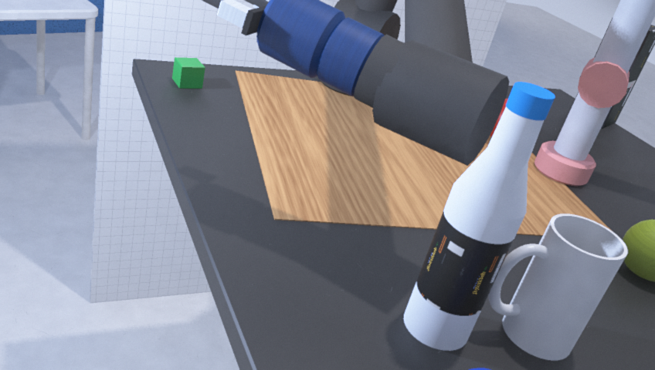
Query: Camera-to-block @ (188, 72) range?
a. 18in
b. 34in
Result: b.
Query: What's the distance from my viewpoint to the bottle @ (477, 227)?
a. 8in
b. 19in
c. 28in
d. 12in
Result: b.
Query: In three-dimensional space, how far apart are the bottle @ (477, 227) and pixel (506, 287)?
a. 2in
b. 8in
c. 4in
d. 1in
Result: b.
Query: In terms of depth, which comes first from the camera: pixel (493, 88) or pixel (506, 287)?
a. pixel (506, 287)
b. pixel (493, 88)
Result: b.
